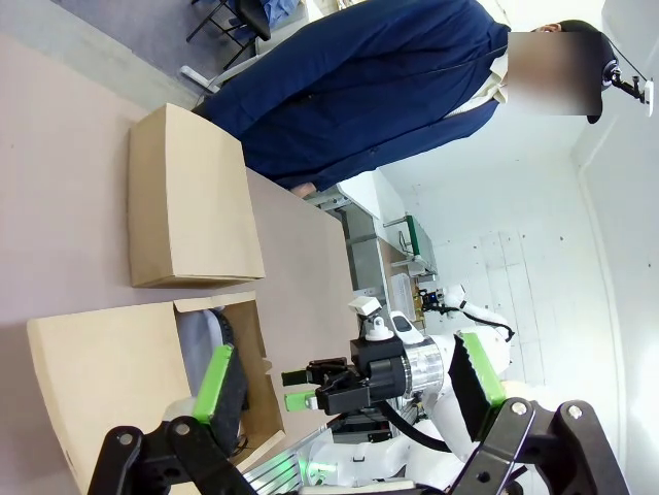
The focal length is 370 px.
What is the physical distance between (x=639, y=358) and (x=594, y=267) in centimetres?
98.9

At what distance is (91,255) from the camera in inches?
15.75

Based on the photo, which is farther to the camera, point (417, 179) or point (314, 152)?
point (417, 179)

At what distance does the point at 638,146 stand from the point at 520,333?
78.00 inches

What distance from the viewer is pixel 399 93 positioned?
27.15 inches

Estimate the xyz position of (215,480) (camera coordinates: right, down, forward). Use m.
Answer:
(-0.027, 0.054, 0.075)

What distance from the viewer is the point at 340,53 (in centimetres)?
61.8

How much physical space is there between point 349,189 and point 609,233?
2834 mm

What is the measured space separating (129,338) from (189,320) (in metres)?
0.133

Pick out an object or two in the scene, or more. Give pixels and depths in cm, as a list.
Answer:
- box [104, 383]: 29.0 cm

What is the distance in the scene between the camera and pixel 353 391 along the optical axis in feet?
1.520

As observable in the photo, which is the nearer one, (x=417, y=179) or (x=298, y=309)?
(x=298, y=309)

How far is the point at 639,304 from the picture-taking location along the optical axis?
2402mm

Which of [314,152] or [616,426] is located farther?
[616,426]

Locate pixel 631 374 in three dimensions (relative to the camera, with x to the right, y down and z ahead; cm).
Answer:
(282.5, 113.8, 253.2)

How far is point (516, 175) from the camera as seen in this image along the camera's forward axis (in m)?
3.333

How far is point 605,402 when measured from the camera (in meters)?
2.706

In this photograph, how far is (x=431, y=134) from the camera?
78.1cm
